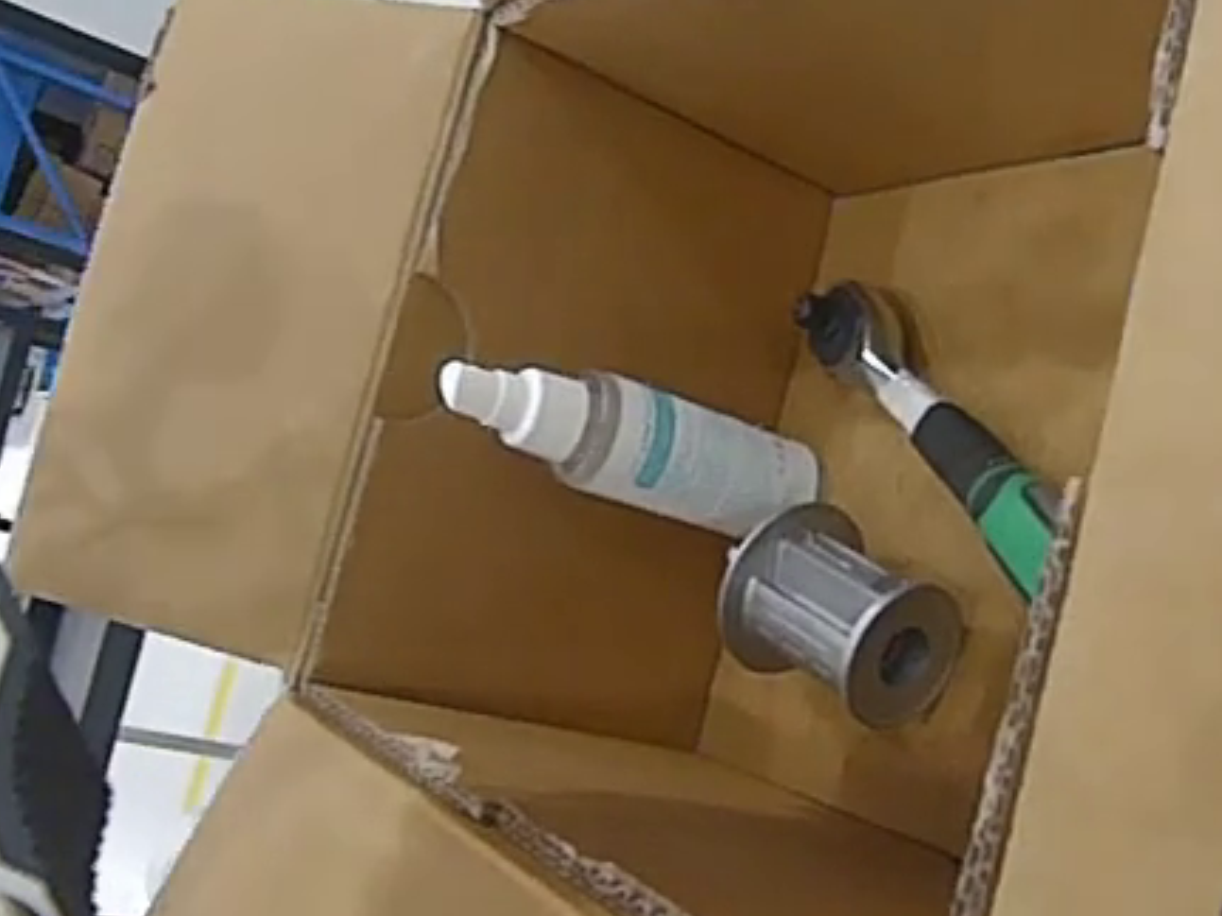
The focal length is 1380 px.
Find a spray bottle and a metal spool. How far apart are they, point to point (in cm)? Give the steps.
Spray bottle: pixel (633, 440), depth ≈ 43.0 cm
Metal spool: pixel (826, 622), depth ≈ 39.3 cm
Offset in the image plane ≈ 7.8 cm
Depth offset = 43.0 − 39.3 = 3.7 cm
Total distance = √(offset in the image plane² + depth offset²) = √(7.8² + 3.7²) = 8.6 cm
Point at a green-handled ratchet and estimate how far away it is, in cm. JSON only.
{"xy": [948, 426], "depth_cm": 42.1}
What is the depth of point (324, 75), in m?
0.45
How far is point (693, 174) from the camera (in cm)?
48.2
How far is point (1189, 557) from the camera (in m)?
0.18
